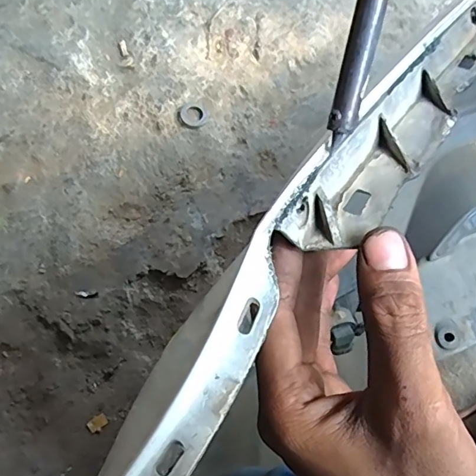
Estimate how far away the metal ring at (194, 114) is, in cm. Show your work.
Edge pixels: (177, 116), (207, 116)
Actual size ≈ 4.9 cm
Size in the image = 207 − 177 = 30 px
Focal length ≈ 470 px
Depth = focal length × actual size ÷ size in the image = 470 × 4.9 ÷ 30 = 76.8 cm
